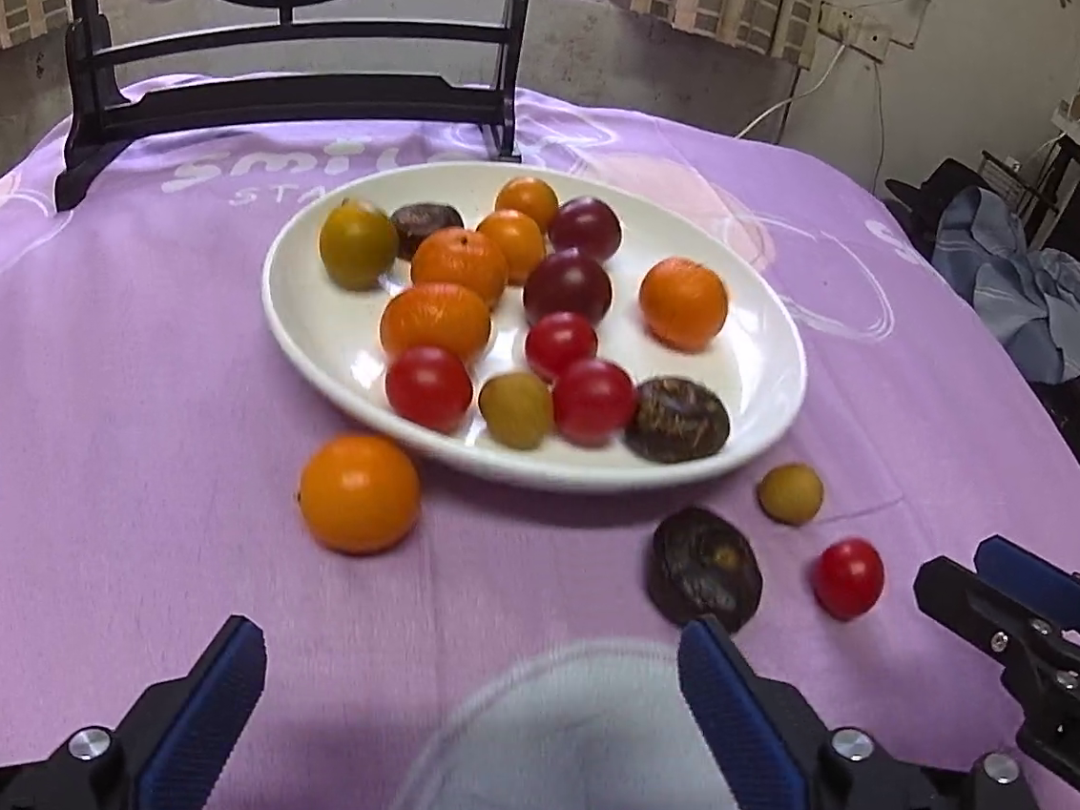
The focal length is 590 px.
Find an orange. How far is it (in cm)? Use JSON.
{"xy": [360, 489], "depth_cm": 17.4}
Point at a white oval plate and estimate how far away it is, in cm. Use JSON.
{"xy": [322, 325], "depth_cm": 24.6}
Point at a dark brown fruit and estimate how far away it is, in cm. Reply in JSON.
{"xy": [682, 421], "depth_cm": 20.4}
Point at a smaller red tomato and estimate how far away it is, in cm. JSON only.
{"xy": [847, 575], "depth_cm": 18.3}
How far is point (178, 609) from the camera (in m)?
0.170
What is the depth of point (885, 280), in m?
0.367
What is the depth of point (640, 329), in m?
0.279
